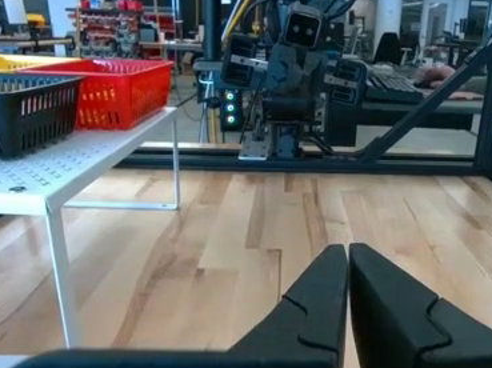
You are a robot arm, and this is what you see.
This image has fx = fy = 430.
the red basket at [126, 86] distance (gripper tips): 36.3 cm
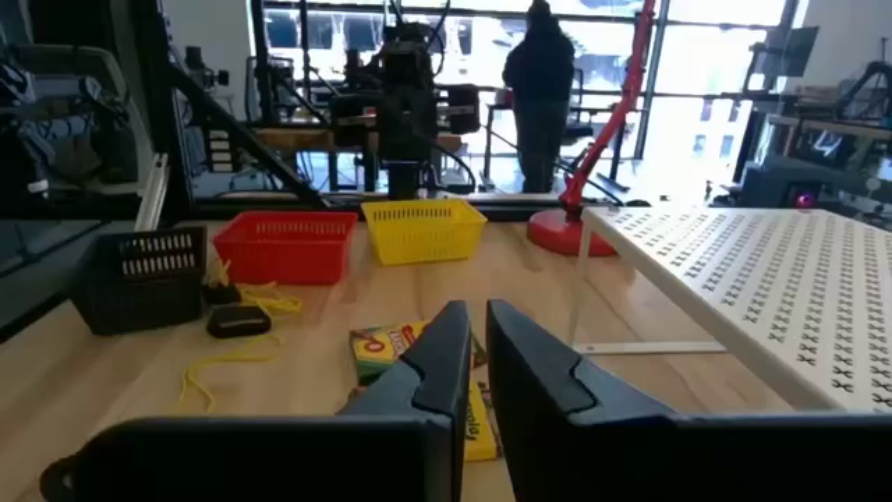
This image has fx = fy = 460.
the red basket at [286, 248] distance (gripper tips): 43.8 cm
